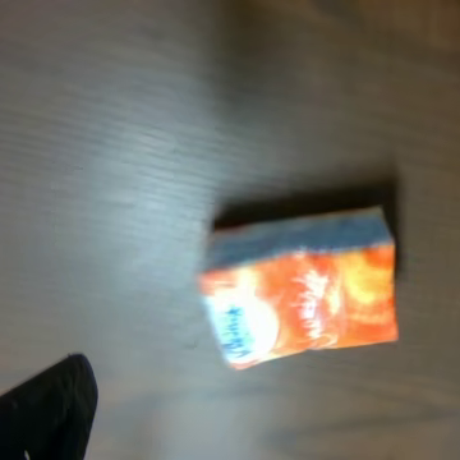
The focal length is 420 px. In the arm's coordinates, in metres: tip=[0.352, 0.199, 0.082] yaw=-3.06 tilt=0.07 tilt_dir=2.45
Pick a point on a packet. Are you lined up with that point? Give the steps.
Packet: pixel (298, 274)
Spot straight below the gripper: (284, 237)
Error right in the image ≈ 0.005 m
Error up in the image ≈ -0.011 m
Image right, in the arm's axes = (cos(yaw), sin(yaw)) = (cos(-3.06), sin(-3.06)) = (-0.997, -0.082)
Image up, in the arm's axes = (-sin(yaw), cos(yaw)) = (0.082, -0.997)
Move = error right × image right + error up × image up = 0.005 × (-0.997, -0.082) + (-0.011) × (0.082, -0.997) = (-0.006, 0.011) m
Target = tip + move = (0.352, 0.199) + (-0.006, 0.011) = (0.346, 0.210) m
Length of the move = √((-0.006)² + 0.011²) = 0.013 m
Lined up (within 0.02 m)? 0.013 < 0.02, so yes
